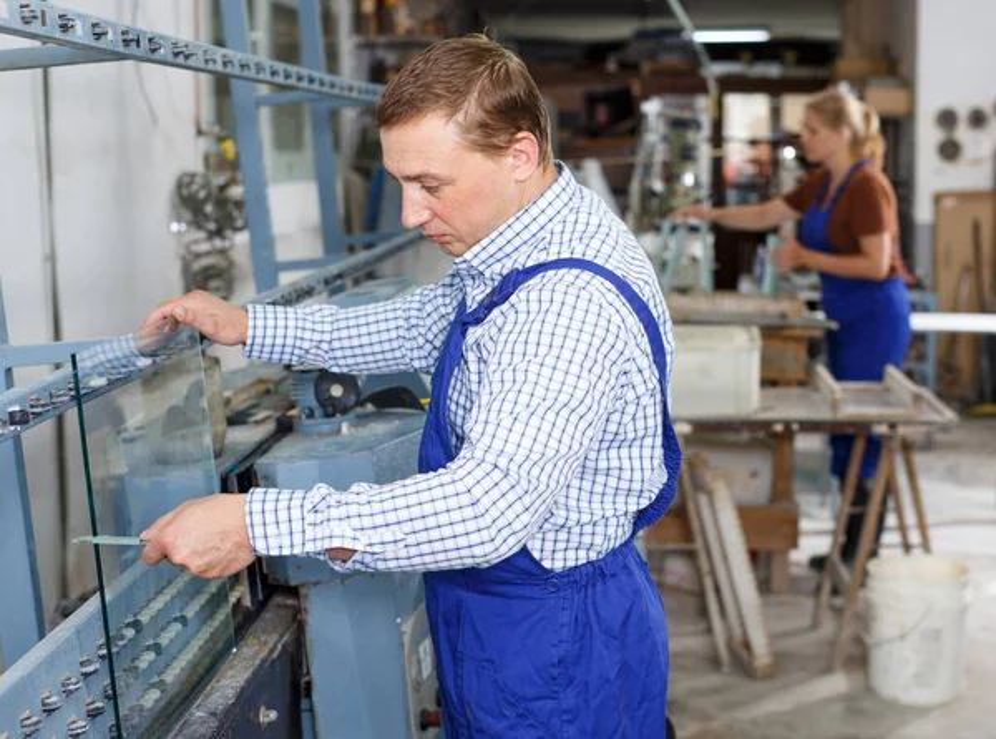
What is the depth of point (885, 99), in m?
7.30
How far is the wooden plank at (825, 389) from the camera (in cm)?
359.5
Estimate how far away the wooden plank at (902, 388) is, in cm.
352.1
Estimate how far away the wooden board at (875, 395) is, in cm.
350.9
